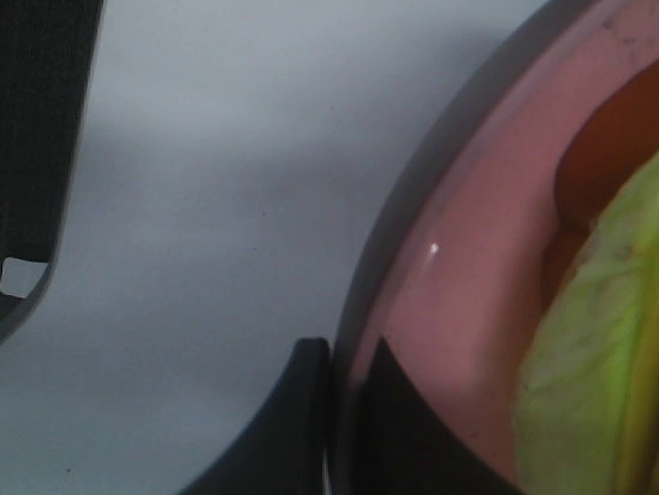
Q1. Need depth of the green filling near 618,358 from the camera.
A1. The green filling near 618,358 sits about 118 millimeters away.

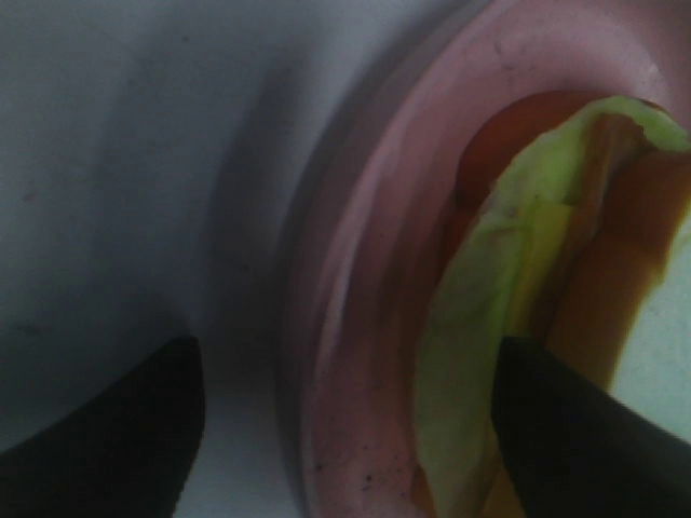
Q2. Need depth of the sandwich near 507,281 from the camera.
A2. The sandwich near 507,281 sits about 143 millimeters away.

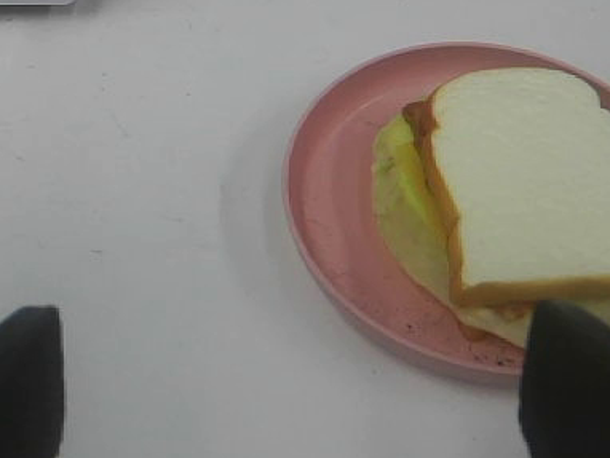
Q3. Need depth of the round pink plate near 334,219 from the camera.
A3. The round pink plate near 334,219 sits about 426 millimeters away.

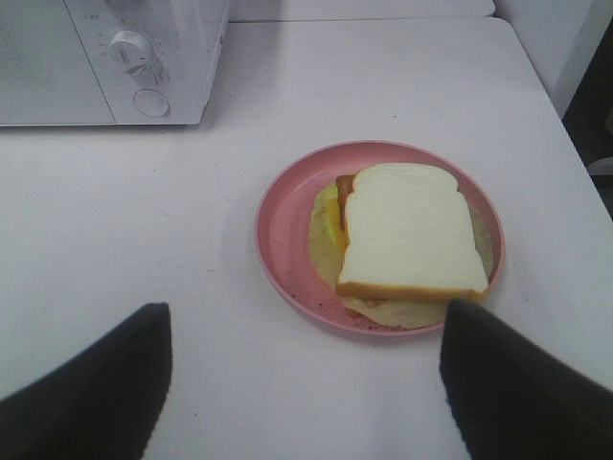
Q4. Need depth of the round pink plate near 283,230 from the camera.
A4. The round pink plate near 283,230 sits about 444 millimeters away.

